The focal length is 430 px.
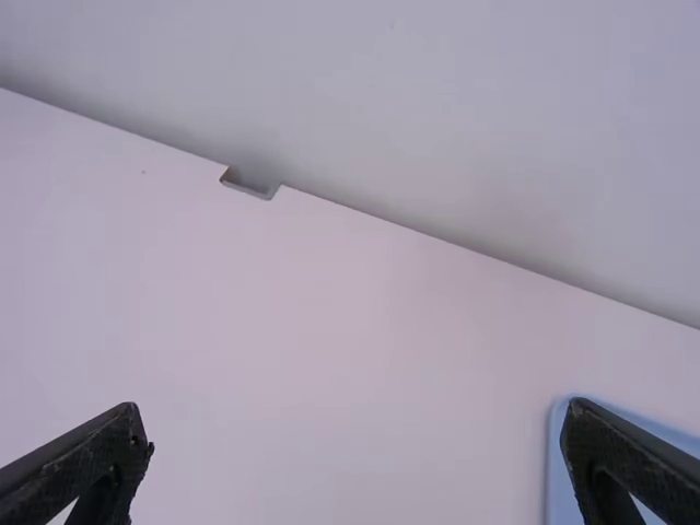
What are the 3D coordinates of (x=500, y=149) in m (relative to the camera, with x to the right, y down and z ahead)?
(0.145, -0.115, 0.415)

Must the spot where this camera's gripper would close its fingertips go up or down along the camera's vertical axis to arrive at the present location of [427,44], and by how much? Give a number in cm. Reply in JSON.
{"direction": "up", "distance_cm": 22.6}

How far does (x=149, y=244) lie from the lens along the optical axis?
422 millimetres

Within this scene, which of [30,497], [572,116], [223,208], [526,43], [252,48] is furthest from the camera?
[223,208]

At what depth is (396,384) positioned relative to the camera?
0.379 meters

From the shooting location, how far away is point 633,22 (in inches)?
12.23

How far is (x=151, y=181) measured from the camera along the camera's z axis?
47.3 centimetres

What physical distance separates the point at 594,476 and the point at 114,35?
0.556 m

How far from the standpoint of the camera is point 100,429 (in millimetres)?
79

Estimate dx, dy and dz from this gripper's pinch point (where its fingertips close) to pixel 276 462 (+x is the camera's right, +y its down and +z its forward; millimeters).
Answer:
(-58, 113, 229)

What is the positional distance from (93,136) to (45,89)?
0.119 meters

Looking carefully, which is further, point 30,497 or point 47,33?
point 47,33

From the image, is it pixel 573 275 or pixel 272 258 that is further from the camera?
pixel 573 275

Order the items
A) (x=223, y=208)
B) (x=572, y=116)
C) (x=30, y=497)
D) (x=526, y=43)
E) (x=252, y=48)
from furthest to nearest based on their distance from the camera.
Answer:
(x=223, y=208) → (x=252, y=48) → (x=572, y=116) → (x=526, y=43) → (x=30, y=497)

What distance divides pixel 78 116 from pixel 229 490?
1.545 ft

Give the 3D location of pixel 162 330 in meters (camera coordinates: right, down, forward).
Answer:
(-0.164, 0.055, 0.371)

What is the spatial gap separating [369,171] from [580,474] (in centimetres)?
42.3

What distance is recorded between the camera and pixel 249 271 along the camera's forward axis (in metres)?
0.423

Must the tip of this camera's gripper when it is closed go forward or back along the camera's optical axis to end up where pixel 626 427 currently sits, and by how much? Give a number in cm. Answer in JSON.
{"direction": "back", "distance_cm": 1.9}

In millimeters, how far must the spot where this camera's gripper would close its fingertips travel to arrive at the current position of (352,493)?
263

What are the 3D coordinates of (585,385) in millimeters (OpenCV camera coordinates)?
(227, 114, 412)

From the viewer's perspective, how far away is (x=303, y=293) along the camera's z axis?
16.50 inches

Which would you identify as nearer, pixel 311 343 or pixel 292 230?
pixel 311 343

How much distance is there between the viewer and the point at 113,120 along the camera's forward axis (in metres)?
0.545

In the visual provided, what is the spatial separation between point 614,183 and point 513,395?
0.729ft

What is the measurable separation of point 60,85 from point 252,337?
1.385ft

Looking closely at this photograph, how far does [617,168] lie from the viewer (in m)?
0.393
